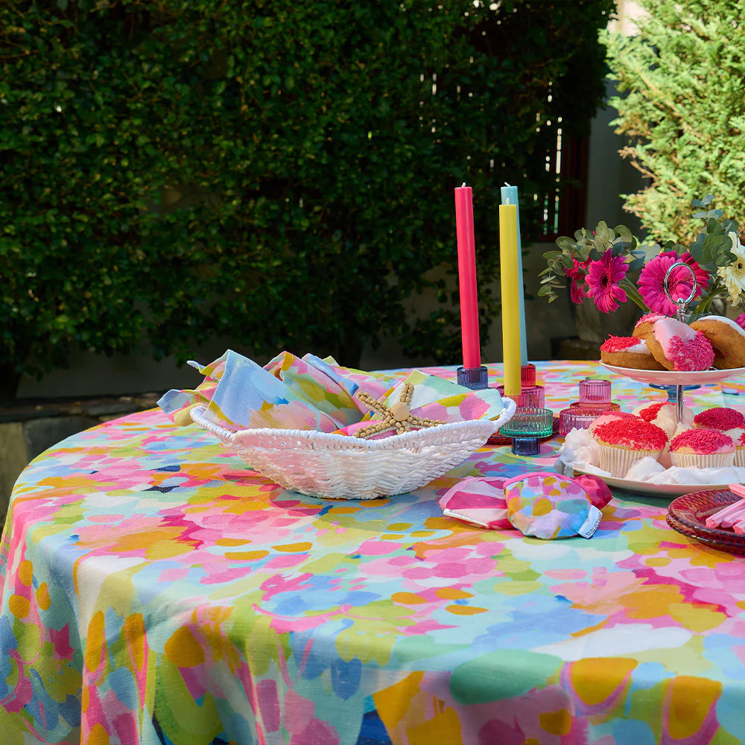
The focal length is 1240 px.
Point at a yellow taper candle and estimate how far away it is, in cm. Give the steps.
Pixel: (509, 296)
Opposite edges: (506, 204), (512, 395)
Apparent span = √((512 − 506)² + (395 − 204)²) = 191 px
Actual span ≈ 24.6 cm
Distance = focal length × actual span ÷ apparent span = 1240 × 24.6 ÷ 191 = 159.7 cm
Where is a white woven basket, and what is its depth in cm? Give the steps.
Pixel: (356, 457)
Opposite edges: (200, 425), (510, 416)
Apparent span = √((510 − 200)² + (425 − 416)²) = 310 px
Actual span ≈ 34.8 cm
Distance = focal length × actual span ÷ apparent span = 1240 × 34.8 ÷ 310 = 139.2 cm
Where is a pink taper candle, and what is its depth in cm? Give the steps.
Pixel: (467, 276)
Opposite edges: (463, 185), (471, 366)
Apparent span = √((471 − 463)² + (366 − 185)²) = 181 px
Actual span ≈ 23.5 cm
Distance = focal length × actual span ÷ apparent span = 1240 × 23.5 ÷ 181 = 161.0 cm
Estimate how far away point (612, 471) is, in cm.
145.6
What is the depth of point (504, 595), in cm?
119.1
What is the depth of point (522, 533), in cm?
133.1
